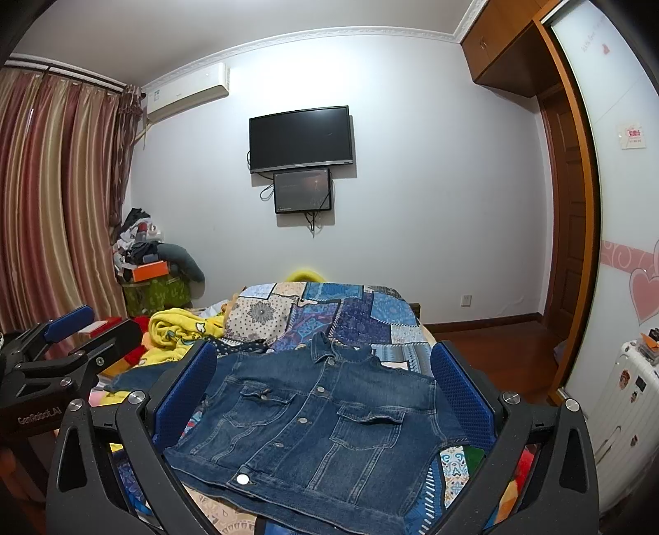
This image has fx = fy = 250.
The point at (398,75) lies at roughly 4.6 feet from the camera.
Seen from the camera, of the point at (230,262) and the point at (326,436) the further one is the point at (230,262).
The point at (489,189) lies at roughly 5.0 feet from the camera.
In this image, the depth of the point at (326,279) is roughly 5.9 feet.
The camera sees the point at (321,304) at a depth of 3.2 feet.
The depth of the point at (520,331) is 5.1 feet.
